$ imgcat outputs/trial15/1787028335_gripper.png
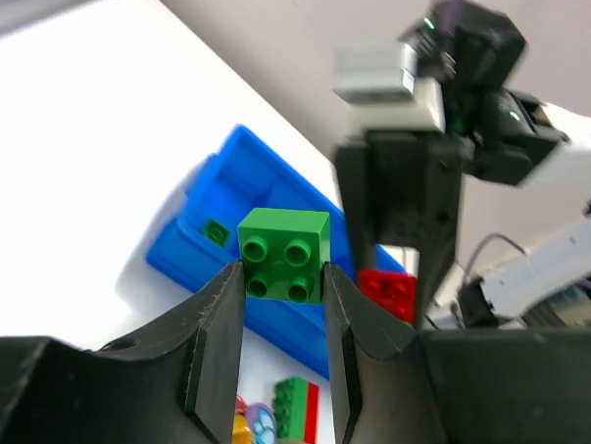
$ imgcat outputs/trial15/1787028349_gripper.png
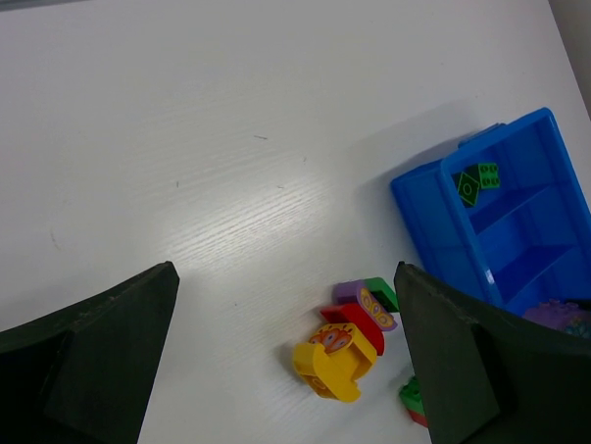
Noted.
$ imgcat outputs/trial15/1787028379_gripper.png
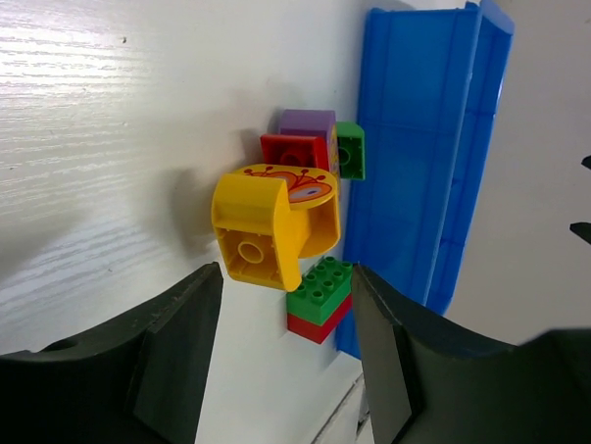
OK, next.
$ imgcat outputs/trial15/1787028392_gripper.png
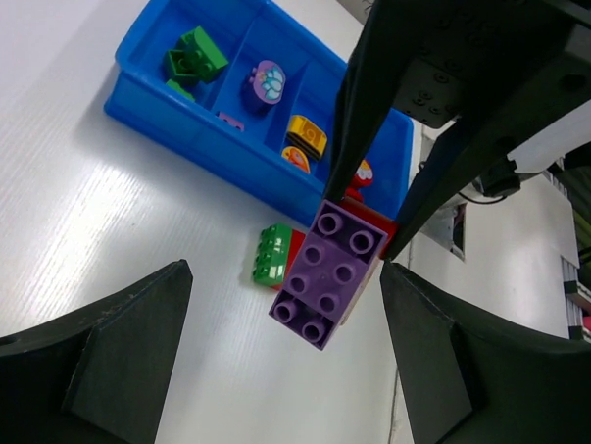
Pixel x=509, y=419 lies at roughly 2.4 inches from the camera.
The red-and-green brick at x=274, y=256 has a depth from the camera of 16.1 inches.
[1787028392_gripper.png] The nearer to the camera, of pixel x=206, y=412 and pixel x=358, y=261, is pixel x=358, y=261.
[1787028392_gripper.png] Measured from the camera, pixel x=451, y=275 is 24.5 inches away.
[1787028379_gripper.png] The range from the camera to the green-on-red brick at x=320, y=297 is 11.4 inches.
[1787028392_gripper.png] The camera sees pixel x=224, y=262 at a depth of 16.0 inches.
